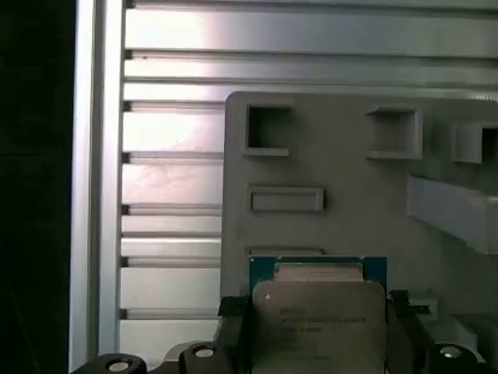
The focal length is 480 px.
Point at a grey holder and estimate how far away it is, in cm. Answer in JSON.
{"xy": [495, 224], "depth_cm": 22.9}
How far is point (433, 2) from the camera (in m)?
0.381
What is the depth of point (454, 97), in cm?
38.1
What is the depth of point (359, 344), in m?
0.150
